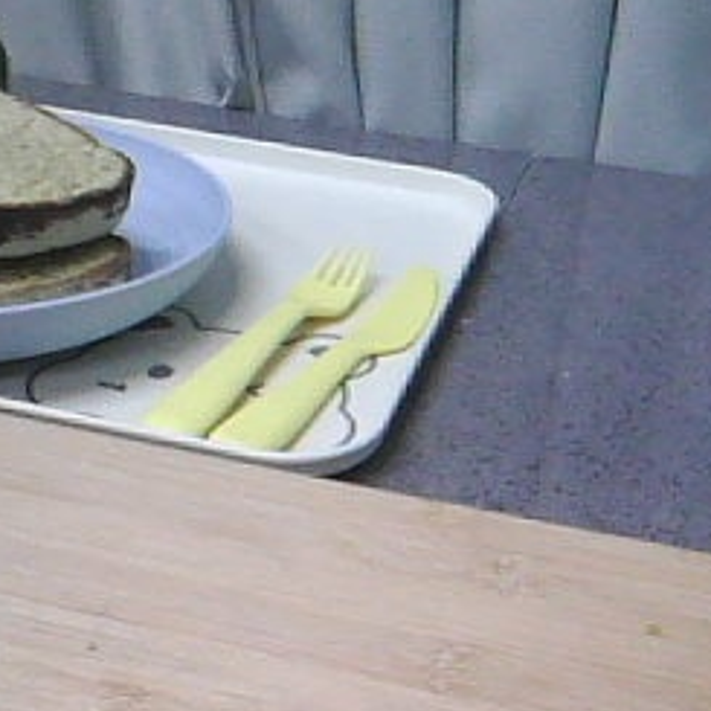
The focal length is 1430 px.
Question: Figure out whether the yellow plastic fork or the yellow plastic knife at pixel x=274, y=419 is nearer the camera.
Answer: The yellow plastic knife, by the look of it.

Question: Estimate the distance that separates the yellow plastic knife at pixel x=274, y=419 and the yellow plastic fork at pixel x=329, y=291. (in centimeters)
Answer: Roughly 10.3 cm.

